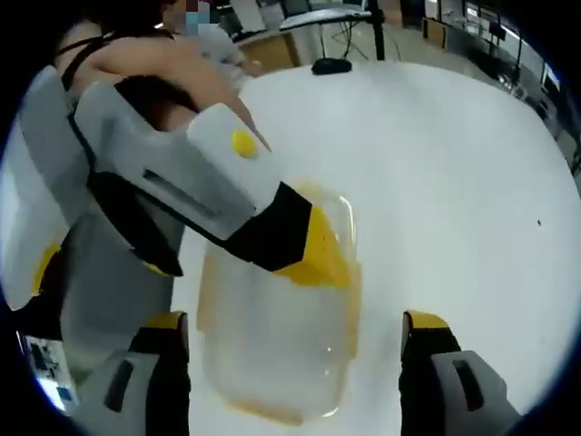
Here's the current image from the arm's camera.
The spot at pixel <303, 159> sits 25.1 centimetres from the camera.
The spot at pixel <412, 158> sits 20.9 centimetres from the camera.
The spot at pixel <188, 257> sits 24.0 centimetres from the camera.
The spot at pixel <343, 381> sits 13.5 centimetres from the camera.
The spot at pixel <391, 174> sits 20.9 centimetres from the camera.
The spot at pixel <347, 252> sits 18.8 centimetres from the camera.
The Euclidean distance from the spot at pixel <347, 252> to the spot at pixel <303, 159> measures 13.8 centimetres.
The depth at the spot at pixel <361, 312> is 16.0 centimetres.
